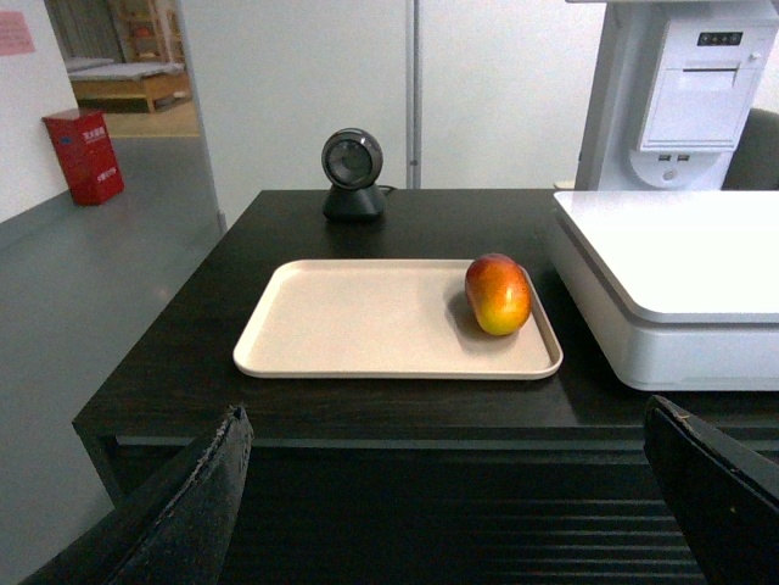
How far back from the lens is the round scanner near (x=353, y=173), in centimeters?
73.3 cm
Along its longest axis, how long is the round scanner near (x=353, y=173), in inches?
5.2 in
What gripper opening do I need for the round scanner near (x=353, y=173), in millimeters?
81 mm
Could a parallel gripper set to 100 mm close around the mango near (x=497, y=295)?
yes
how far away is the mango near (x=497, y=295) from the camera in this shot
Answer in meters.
0.463 m
